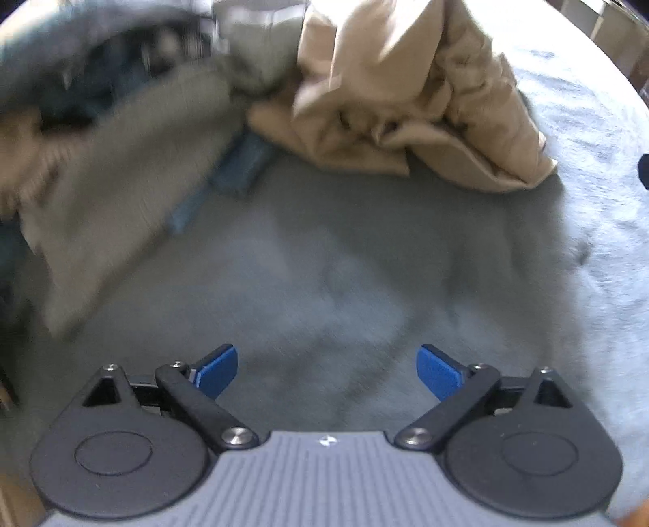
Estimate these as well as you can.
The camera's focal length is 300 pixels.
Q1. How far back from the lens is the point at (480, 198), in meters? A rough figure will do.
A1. I'd say 0.28m.

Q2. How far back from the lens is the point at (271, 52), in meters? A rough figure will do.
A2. I'd say 0.25m.

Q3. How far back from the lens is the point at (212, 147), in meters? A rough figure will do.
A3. I'd say 0.31m.

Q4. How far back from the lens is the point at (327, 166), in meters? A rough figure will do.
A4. I'd say 0.30m.

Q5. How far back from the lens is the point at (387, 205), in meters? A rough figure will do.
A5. I'd say 0.29m.

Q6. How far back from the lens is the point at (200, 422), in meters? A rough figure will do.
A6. I'd say 0.06m.

